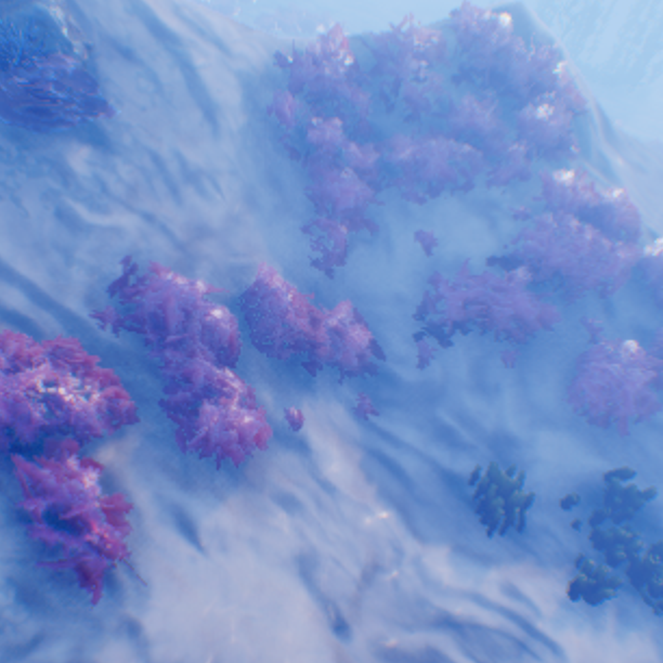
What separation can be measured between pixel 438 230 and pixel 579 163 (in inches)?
165

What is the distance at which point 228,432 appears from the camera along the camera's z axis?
27.4 feet

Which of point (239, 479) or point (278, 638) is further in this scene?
point (239, 479)

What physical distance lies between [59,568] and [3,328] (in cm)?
307

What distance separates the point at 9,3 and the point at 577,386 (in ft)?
34.3

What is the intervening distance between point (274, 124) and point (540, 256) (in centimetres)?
523

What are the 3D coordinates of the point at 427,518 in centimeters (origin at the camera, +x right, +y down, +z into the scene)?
(137, 274, 1021)

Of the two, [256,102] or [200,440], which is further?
[256,102]

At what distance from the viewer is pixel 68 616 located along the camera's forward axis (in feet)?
21.4

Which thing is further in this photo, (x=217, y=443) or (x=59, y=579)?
(x=217, y=443)

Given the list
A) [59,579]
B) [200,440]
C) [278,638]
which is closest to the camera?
[59,579]

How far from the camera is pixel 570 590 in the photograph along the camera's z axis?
9640 mm

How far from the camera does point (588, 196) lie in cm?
1321

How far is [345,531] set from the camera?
9.21 m

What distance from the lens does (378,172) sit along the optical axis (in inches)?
524

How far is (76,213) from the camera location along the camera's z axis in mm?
9327

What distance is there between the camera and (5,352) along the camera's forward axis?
25.3ft

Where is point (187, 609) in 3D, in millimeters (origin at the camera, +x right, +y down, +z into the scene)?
(-1525, 2916, 7105)

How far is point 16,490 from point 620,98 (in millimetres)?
37875

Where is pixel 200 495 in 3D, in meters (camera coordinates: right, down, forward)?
(-1.56, 1.93, 8.03)

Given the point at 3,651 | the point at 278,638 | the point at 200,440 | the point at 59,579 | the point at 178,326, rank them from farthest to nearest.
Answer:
the point at 178,326
the point at 200,440
the point at 278,638
the point at 59,579
the point at 3,651

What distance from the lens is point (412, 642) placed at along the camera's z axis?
8.36m

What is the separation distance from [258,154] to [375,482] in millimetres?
5748
